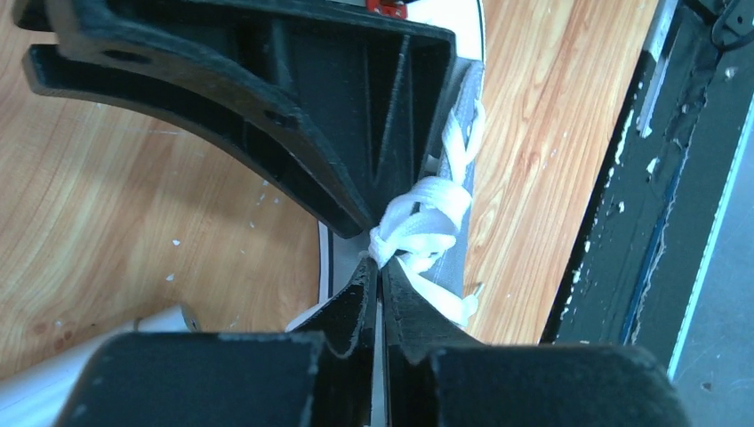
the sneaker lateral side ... right
